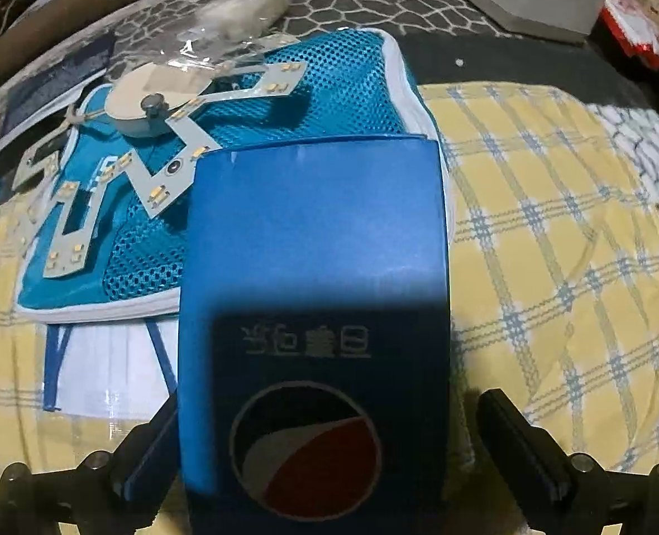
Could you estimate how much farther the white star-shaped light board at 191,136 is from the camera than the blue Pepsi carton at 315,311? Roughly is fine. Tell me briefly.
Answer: 4 cm more distance.
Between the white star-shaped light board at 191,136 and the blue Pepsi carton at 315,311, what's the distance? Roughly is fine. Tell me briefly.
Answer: ~9 cm
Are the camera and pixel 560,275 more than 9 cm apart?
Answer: Yes
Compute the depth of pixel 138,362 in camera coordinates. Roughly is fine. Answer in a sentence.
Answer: It's roughly 13 cm from the lens.
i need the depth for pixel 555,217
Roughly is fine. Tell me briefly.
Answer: Somewhere near 15 cm.
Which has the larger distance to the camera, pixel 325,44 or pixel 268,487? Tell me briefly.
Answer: Pixel 325,44.
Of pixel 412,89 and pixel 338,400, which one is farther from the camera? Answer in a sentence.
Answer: Pixel 412,89 is deeper.
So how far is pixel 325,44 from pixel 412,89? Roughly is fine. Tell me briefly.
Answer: Looks like 6 cm.
